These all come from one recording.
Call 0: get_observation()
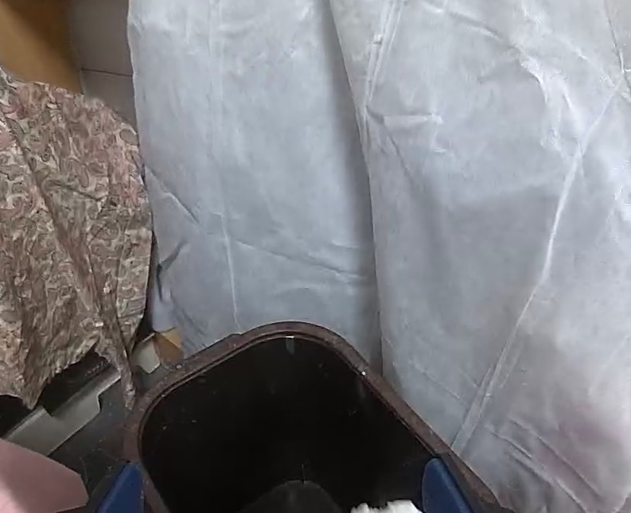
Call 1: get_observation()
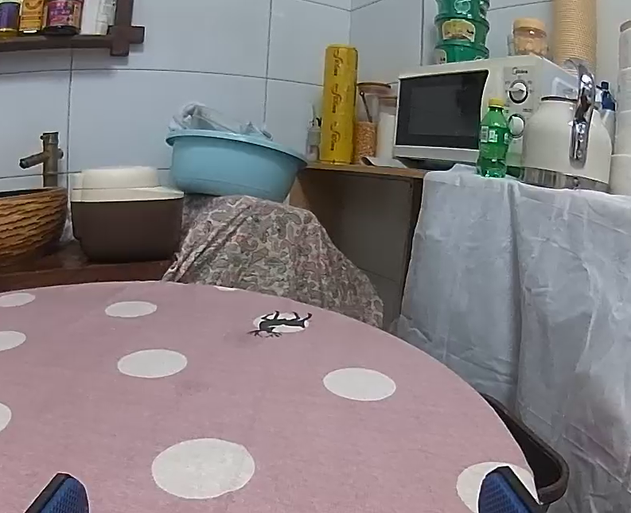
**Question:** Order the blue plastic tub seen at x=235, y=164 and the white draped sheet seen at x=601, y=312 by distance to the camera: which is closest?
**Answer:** the white draped sheet

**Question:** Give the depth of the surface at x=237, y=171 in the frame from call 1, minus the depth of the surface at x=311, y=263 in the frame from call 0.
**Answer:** 625 millimetres

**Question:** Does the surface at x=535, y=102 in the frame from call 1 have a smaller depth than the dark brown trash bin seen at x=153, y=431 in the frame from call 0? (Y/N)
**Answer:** N

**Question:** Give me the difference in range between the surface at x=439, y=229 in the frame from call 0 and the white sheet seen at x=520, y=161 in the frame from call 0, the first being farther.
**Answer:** about 54 millimetres

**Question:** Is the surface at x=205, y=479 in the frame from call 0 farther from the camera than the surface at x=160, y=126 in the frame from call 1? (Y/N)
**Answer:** N

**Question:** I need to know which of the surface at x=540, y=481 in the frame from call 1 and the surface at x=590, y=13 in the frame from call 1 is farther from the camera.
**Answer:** the surface at x=590, y=13 in the frame from call 1

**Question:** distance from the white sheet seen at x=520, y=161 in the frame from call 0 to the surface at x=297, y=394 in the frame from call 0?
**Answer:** about 312 millimetres

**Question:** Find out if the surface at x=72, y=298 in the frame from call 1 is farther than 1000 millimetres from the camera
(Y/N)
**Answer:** N

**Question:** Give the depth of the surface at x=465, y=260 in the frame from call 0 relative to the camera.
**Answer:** about 317 millimetres

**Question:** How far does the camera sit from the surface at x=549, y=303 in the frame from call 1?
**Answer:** about 710 millimetres

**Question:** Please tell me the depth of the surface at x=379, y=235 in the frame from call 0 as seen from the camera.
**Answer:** about 373 millimetres

